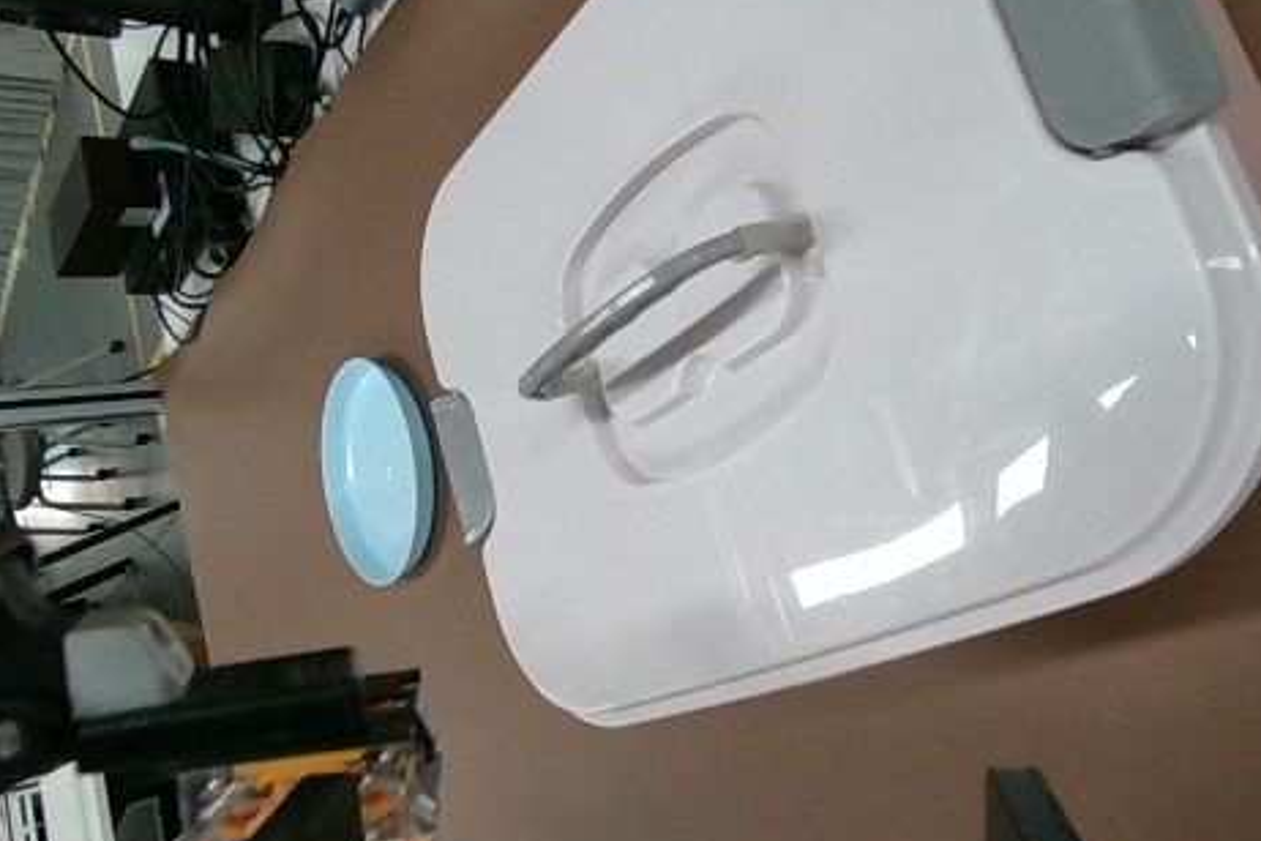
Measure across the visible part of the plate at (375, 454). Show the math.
Real span ≈ 18.1 cm
Edge pixels: (369, 360), (387, 583)
Span in the image = √((387 − 369)² + (583 − 360)²) = 224 px
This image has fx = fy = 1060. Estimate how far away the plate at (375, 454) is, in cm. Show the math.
Depth = focal length × real span / span in the image = 1060 × 18.1 / 224 = 85.7 cm
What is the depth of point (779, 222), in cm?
29.5
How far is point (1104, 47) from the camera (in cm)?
22.1
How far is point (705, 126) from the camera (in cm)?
32.6
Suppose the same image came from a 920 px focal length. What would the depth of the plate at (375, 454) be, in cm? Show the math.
Depth = focal length × real span / span in the image = 920 × 18.1 / 224 = 74.3 cm
